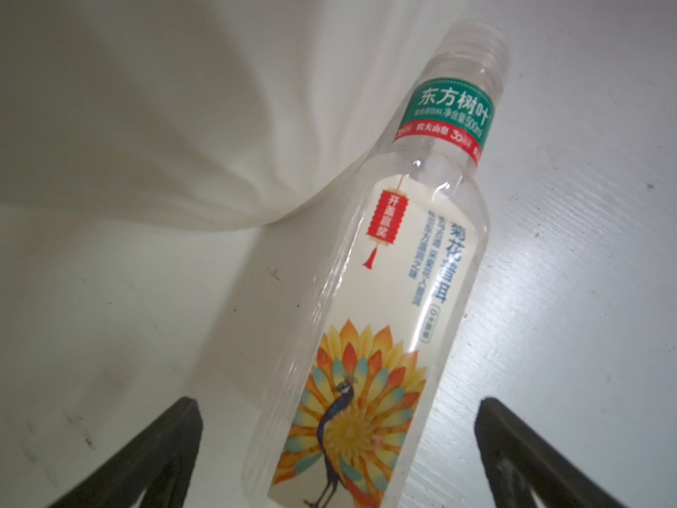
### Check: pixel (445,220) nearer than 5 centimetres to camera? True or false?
false

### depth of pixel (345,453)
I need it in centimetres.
9.6

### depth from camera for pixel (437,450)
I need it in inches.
6.4

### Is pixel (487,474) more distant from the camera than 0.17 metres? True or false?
false

